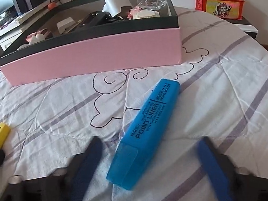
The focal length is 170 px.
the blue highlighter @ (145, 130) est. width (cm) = 2.6
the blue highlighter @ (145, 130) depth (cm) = 11.8
